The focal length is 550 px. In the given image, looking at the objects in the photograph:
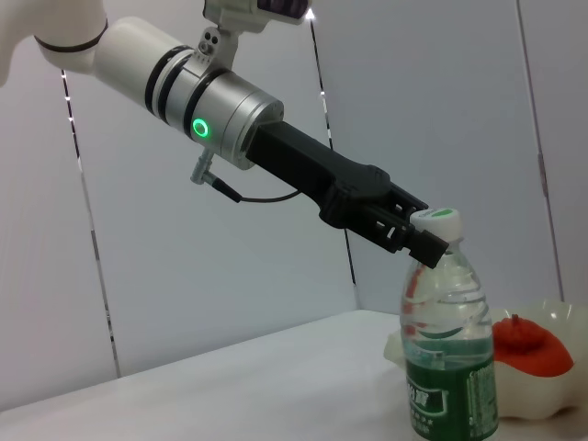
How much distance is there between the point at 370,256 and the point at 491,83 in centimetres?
36.3

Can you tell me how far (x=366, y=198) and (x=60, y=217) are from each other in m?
0.56

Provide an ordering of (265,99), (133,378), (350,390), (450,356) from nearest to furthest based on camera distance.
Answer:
1. (450,356)
2. (265,99)
3. (350,390)
4. (133,378)

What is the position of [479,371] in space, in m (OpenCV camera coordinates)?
(0.114, 0.095, 0.356)

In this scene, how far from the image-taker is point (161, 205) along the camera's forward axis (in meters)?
0.84

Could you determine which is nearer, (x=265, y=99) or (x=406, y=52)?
(x=265, y=99)

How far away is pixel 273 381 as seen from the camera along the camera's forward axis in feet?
2.11

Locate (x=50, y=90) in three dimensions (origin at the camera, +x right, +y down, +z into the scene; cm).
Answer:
(-34.7, -18.2, 78.0)

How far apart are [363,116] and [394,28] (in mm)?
143

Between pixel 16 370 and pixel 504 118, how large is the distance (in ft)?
2.29

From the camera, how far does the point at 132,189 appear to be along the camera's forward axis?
2.698ft

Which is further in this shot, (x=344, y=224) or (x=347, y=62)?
(x=347, y=62)

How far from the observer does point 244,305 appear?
886mm

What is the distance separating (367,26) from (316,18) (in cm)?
14.2

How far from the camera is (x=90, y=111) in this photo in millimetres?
801

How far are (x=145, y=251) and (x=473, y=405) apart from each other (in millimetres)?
586

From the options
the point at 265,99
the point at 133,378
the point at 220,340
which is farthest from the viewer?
the point at 220,340

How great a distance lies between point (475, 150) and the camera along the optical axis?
0.69 m

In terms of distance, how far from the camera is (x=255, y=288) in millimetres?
894

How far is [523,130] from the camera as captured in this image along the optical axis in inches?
24.77

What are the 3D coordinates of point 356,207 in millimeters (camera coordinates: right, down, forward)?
(37, -10, 372)

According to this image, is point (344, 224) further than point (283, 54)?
No

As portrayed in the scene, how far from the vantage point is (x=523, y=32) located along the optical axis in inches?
23.96
